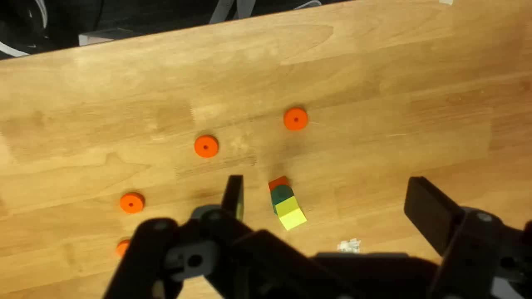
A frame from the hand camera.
A grasp on the yellow block near 291,215 requires a jaw opening of about 1.3 inches.
